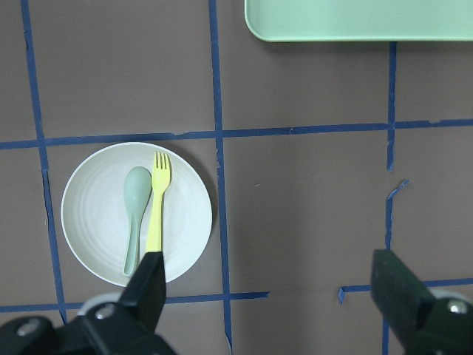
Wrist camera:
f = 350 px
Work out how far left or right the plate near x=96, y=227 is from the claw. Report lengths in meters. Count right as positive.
-0.219
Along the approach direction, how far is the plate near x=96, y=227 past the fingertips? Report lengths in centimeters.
29.8
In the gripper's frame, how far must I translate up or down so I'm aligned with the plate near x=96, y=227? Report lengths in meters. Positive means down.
0.096
